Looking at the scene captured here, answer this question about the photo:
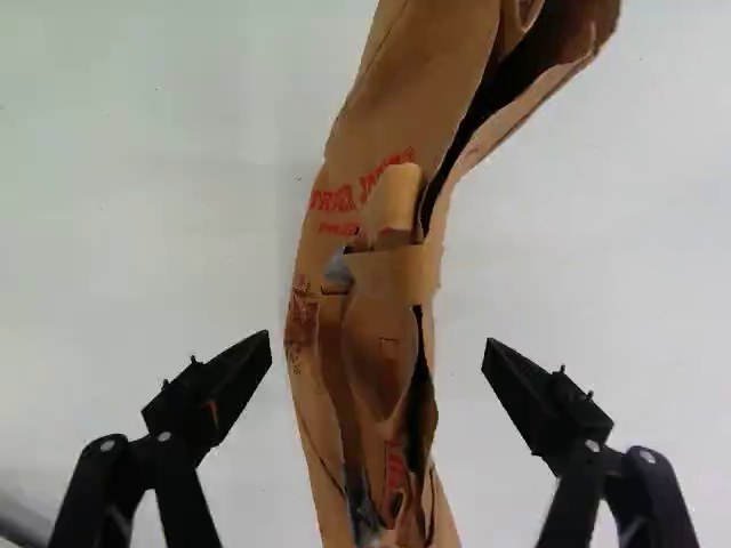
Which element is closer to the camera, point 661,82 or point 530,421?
point 530,421

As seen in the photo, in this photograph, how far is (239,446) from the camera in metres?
0.415

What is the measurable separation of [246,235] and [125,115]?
198mm

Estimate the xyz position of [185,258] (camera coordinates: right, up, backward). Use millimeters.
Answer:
(-256, 36, -363)

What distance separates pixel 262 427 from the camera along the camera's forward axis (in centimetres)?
41.7

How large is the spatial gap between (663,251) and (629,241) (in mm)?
89

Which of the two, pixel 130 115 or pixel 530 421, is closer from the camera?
pixel 530 421

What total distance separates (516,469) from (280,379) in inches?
19.02

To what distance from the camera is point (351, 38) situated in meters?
0.357

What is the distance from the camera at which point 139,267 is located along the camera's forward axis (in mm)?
354

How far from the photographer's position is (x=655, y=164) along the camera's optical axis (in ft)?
1.582

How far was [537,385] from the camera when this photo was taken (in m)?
0.135

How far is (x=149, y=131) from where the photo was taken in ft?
1.092

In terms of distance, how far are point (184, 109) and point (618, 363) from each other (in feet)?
2.743

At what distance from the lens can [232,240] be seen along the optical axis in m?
0.370

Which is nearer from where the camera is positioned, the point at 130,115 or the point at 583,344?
the point at 130,115

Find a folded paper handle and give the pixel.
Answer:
(394, 275)

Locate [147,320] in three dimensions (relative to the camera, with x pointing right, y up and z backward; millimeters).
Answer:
(-309, -46, -365)
